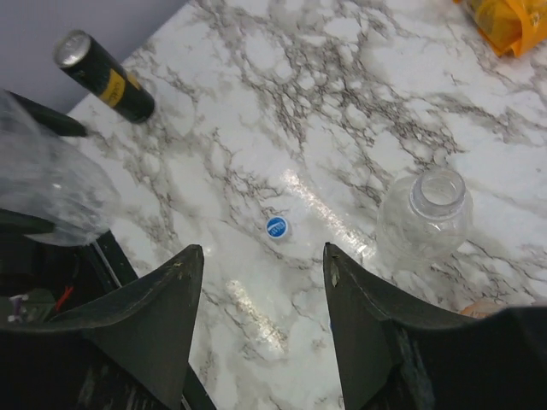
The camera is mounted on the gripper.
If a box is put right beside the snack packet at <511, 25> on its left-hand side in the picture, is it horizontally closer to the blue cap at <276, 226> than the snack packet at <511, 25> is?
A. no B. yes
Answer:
B.
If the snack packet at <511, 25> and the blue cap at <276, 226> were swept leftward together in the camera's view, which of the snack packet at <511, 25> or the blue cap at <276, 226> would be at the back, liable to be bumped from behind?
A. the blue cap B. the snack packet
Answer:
B.
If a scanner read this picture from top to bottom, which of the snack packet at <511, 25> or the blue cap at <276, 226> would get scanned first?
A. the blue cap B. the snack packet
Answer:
B.
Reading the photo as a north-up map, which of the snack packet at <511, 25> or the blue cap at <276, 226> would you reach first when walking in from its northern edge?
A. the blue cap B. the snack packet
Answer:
B.
